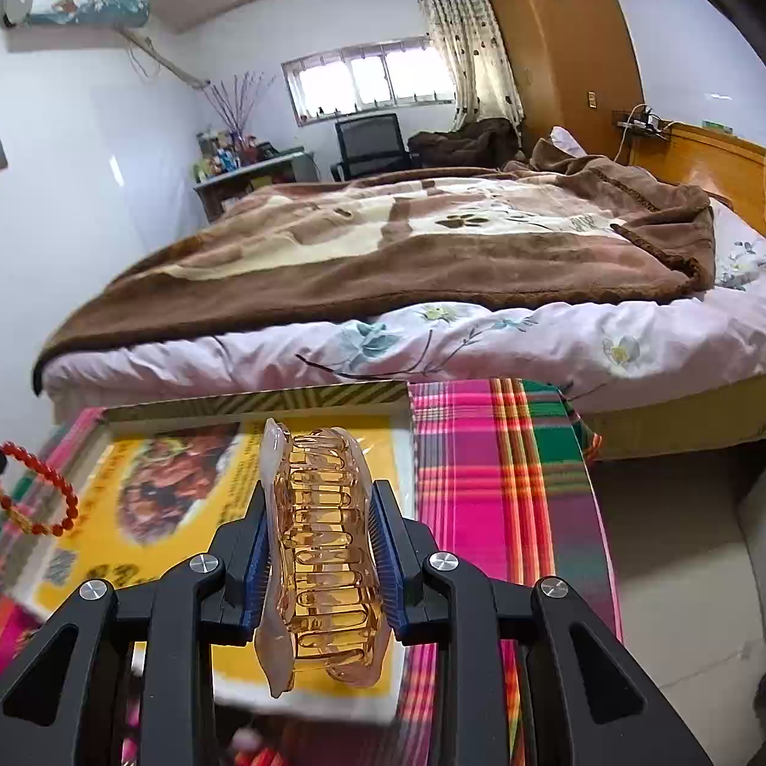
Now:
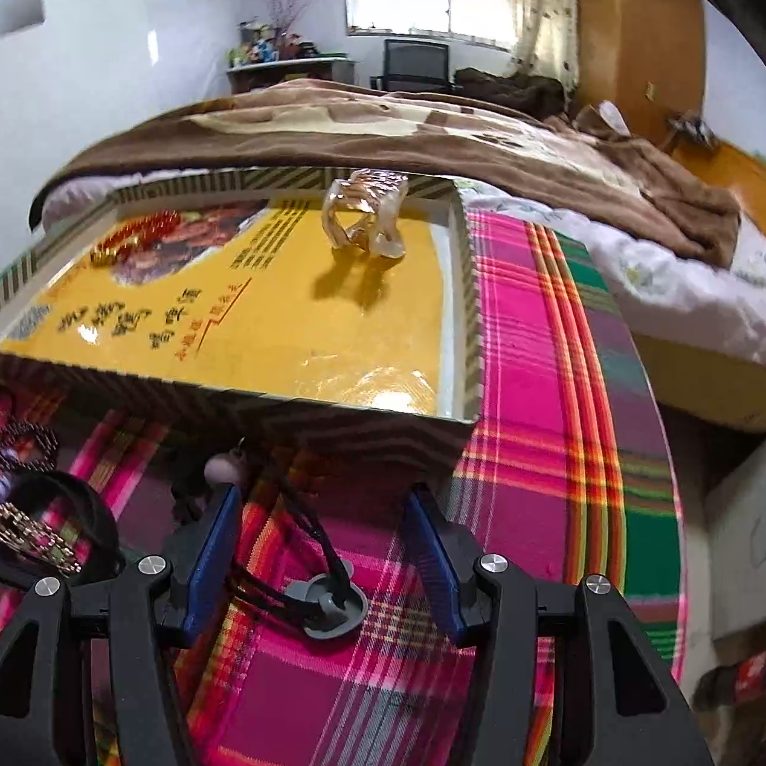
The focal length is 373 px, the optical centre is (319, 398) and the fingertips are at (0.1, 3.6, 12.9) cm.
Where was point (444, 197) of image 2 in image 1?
[402, 398]
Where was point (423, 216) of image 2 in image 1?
[385, 422]
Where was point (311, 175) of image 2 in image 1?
[272, 396]
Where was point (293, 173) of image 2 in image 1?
[257, 396]
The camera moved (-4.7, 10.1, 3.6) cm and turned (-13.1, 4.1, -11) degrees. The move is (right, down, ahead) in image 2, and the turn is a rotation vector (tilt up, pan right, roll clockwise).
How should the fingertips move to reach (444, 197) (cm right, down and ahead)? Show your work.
Match in image 1: (402, 398)
Lens distortion: too large to triangulate
Depth ~ 24.6 cm
Right of the camera ~ 9.7 cm
Down from the camera ~ -15.6 cm
Offset = (right, down, depth) - fingertips = (9.7, -15.6, 24.6) - (0.1, 3.6, 12.9) = (9.6, -19.2, 11.7) cm
Would the fingertips close on that exact spot? no
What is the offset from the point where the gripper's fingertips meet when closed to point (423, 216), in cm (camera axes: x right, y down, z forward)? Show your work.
Match in image 1: (385, 422)
Lens distortion: too large to triangulate
Depth ~ 25.7 cm
Right of the camera ~ 8.1 cm
Down from the camera ~ -14.2 cm
Offset = (right, down, depth) - fingertips = (8.1, -14.2, 25.7) - (0.1, 3.6, 12.9) = (8.0, -17.8, 12.8) cm
Would the fingertips close on that exact spot? no
